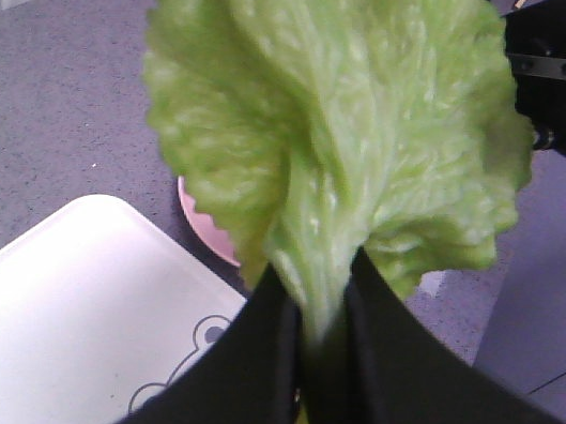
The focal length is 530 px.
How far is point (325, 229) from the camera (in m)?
0.10
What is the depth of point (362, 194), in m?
0.10
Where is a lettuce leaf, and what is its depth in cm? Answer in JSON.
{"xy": [327, 75], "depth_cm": 10.1}
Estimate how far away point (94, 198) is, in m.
0.48
